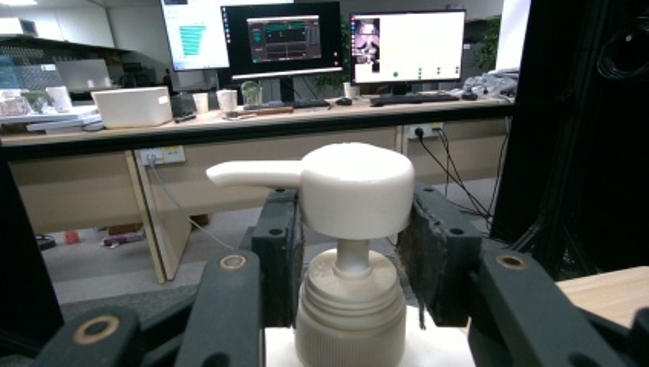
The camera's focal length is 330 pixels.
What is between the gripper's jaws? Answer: A white pump dispenser top
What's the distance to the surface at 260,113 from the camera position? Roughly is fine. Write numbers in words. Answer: one hundred fifty centimetres
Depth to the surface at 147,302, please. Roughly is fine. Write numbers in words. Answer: one hundred forty-seven centimetres
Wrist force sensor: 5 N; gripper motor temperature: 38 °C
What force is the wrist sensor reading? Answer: 5 N
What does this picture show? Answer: It shows a gripper's dark jaws on either side of a white pump top, with an office desk and computer screens in the background.
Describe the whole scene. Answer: A white pump dispenser top stands between the dark jaws of a gripper in the foreground. Behind it is a long desk with monitors, cups, a white bin or box and other clutter. Cables hang below the desk near wall-style power sockets.
